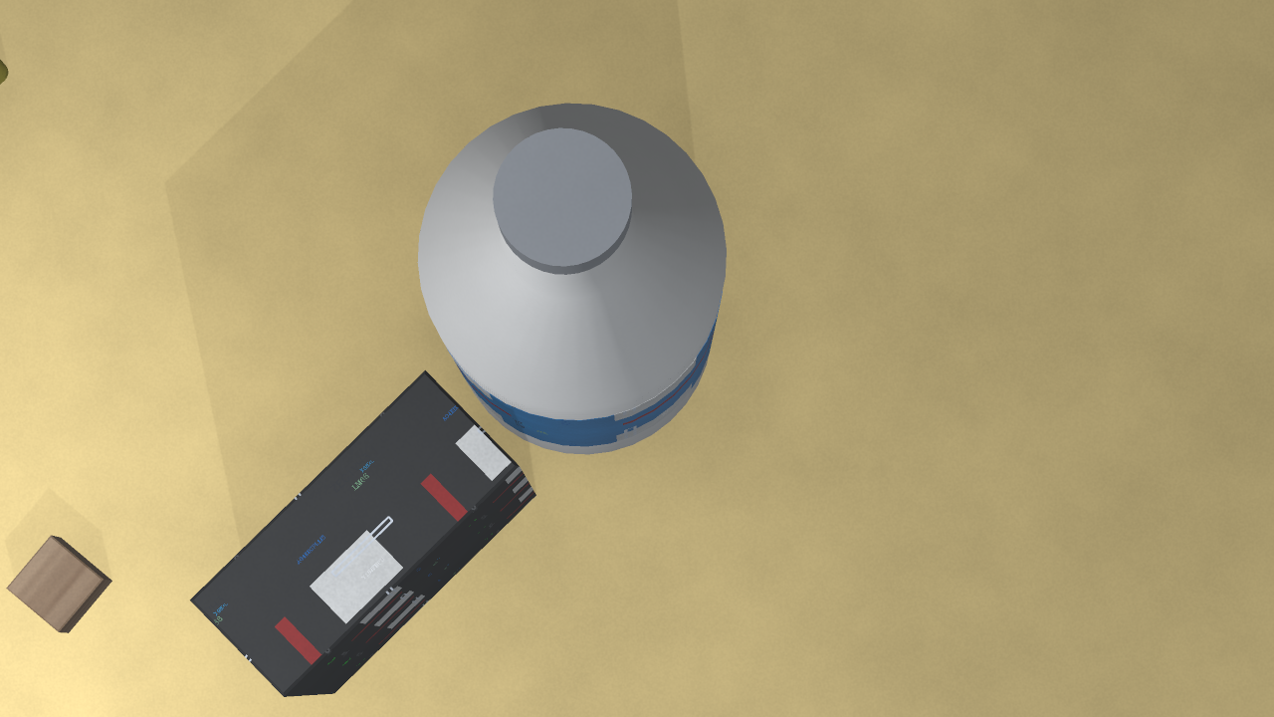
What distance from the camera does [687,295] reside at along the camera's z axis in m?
0.91

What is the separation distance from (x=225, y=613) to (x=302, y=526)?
2.9 centimetres

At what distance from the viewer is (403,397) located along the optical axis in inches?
37.38

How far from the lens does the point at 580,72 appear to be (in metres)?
1.12

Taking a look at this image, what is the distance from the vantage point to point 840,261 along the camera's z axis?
3.646 feet

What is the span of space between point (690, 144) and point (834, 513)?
4.61 inches

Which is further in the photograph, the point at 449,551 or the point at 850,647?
the point at 850,647

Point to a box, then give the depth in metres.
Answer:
(366, 543), 0.946 metres

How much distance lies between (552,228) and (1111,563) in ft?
1.13

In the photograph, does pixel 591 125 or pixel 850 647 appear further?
pixel 850 647

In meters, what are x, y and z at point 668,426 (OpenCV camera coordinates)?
(0.009, 0.020, 1.107)

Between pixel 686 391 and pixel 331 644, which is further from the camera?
pixel 686 391

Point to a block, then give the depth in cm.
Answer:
(59,585), 108.4 cm

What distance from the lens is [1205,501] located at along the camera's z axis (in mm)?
1105

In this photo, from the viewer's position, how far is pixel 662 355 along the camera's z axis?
0.91m

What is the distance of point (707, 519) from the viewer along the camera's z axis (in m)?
1.10

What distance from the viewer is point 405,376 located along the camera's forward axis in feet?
3.64

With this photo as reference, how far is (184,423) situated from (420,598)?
9.8 centimetres

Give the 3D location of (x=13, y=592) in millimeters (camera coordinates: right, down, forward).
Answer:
(-180, 67, 1083)
